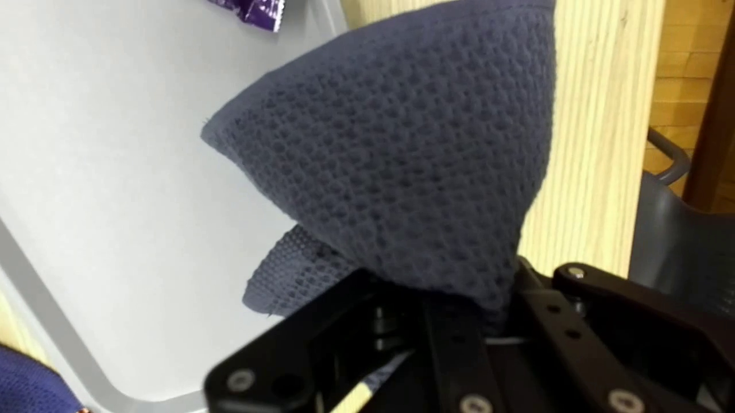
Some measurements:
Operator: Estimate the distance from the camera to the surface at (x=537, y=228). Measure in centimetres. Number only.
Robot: 34.4
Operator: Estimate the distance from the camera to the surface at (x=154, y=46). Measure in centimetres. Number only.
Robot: 27.7
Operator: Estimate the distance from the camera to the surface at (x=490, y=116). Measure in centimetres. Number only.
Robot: 11.7
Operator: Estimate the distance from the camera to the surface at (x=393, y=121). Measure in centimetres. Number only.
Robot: 12.0
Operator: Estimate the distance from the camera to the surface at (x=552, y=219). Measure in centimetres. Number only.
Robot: 34.2
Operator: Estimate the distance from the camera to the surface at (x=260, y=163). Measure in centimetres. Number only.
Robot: 13.0
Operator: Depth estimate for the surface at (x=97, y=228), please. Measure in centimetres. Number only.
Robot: 31.8
